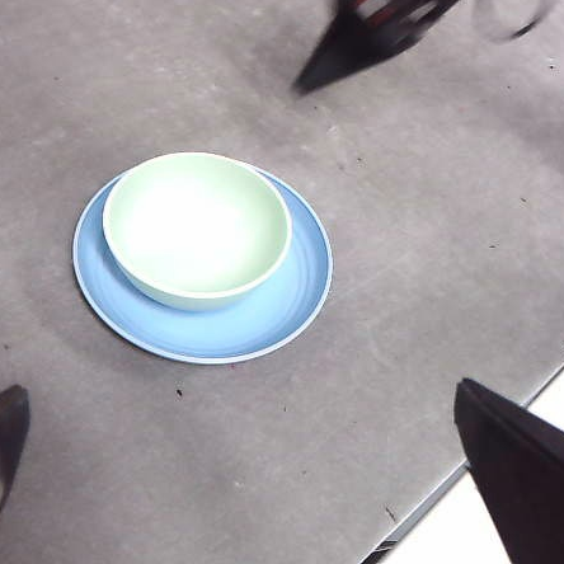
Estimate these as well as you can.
Operator: The green bowl at pixel 197,228, left or right of the fingertips, and how much? (Unit: m) Tell me briefly.
Robot: Something like 0.040 metres left.
Operator: For the next grasp on the blue plate at pixel 299,292, shift left or shift right? Answer in a sentence.
Robot: Pretty sure it's right.
Operator: How much more forward travel do the fingers need to be level with the blue plate at pixel 299,292? (Unit: m) Tell me briefly.
Robot: Still 0.310 metres.
Operator: How far in front of the tool tip does the green bowl at pixel 197,228 sit along the tool axis, ignoring sideways offset? (Unit: m) Tell me briefly.
Robot: About 0.352 metres, forward only.
